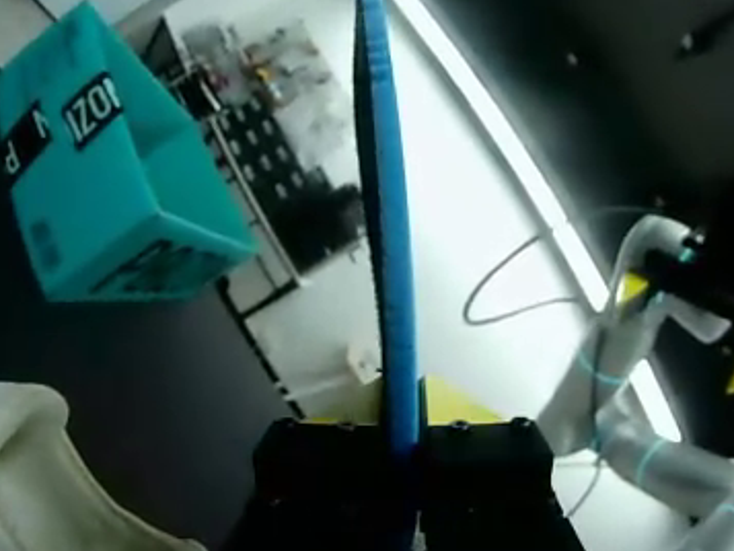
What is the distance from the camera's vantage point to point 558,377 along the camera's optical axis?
124.31 inches

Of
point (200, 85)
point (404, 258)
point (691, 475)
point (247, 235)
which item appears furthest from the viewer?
point (200, 85)

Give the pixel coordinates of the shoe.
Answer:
(35, 512)

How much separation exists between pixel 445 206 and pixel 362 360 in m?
1.284

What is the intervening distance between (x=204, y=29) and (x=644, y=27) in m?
3.309

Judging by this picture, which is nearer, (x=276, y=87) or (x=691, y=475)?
(x=691, y=475)

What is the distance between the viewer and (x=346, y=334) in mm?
3067

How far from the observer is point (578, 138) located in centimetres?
292.9

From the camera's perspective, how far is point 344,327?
3067 mm

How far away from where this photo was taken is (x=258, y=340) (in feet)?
10.049

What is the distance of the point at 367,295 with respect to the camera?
10.101 ft

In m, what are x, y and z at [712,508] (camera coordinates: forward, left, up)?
(0.361, -0.418, -0.322)

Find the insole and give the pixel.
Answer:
(385, 204)

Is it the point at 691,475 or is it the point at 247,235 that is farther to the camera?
the point at 247,235

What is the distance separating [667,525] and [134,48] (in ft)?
21.813

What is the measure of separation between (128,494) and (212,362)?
36.8 centimetres

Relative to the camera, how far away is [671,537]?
311.5 centimetres

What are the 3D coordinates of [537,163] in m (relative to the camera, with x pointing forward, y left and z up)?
(2.743, -1.168, 0.752)

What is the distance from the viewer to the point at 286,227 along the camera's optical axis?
9.140 feet
